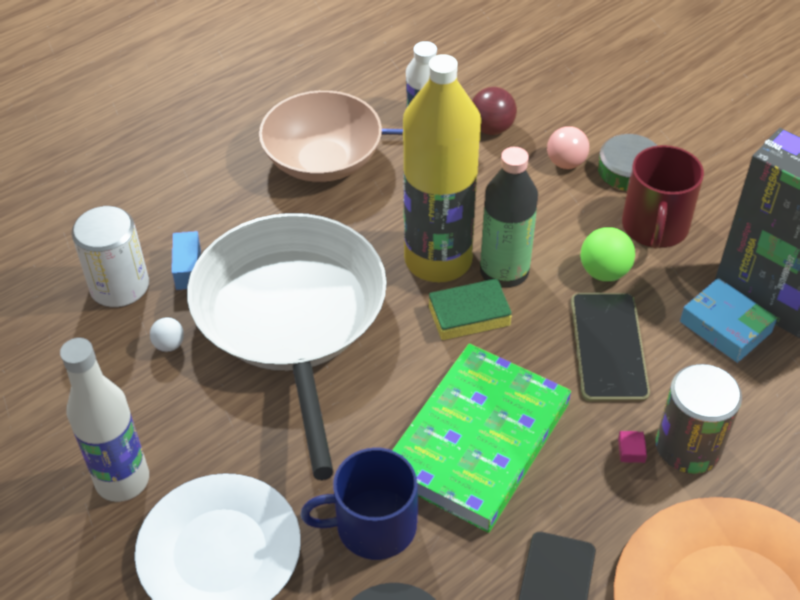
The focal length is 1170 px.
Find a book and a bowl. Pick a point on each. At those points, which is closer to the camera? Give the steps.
Book: at (481, 435), depth ≈ 129.5 cm
Bowl: at (320, 135), depth ≈ 165.0 cm
Depths: 129.5 < 165.0
Closer: book
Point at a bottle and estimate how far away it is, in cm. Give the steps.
Position in the image: (509, 221)
Edge pixels: (483, 215), (535, 219)
Span in the image = √((535 − 483)² + (219 − 215)²) = 52 px
True span ≈ 6.2 cm
Distance from the camera = focal length × true span / span in the image = 1170 × 6.2 / 52 = 139.5 cm
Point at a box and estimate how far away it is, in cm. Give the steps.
Position in the image: (728, 320)
Edge pixels: (696, 297), (759, 341)
Span in the image = √((759 − 696)² + (341 − 297)²) = 77 px
True span ≈ 9.1 cm
Distance from the camera = focal length × true span / span in the image = 1170 × 9.1 / 77 = 138.3 cm
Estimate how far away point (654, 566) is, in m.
1.211
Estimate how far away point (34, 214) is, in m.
1.561
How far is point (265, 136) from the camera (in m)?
1.598
